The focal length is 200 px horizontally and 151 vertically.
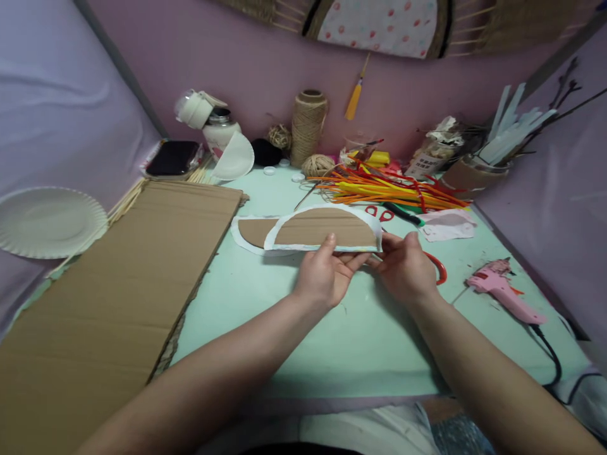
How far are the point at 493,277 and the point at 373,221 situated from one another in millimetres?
254

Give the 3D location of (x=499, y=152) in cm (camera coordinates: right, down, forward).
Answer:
(34.9, -17.8, 36.1)

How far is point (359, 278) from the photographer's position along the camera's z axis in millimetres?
341

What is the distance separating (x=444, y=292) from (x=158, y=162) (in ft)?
2.235

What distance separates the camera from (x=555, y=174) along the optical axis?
0.349m

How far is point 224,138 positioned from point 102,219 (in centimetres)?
30.1

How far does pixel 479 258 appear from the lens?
1.285 feet

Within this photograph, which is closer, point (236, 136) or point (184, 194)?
point (184, 194)

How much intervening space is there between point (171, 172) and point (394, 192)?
20.14 inches

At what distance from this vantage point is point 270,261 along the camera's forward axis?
341 mm

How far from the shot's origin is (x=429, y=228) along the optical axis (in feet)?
1.406

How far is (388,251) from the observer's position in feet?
1.035

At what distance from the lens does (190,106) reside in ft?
1.161

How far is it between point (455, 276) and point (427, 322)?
0.528ft

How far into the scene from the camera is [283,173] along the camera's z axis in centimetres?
49.4

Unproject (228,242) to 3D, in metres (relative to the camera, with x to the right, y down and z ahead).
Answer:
(-0.136, 0.037, 0.356)

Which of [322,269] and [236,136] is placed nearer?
[322,269]

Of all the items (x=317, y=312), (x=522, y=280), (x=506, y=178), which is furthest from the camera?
(x=506, y=178)

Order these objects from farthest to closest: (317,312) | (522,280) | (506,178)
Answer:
(506,178), (522,280), (317,312)

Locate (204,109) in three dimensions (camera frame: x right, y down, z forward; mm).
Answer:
(-183, -288, 363)

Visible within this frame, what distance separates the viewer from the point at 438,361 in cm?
25.8

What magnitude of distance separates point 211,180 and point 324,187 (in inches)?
10.42

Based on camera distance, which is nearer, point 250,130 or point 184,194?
point 184,194
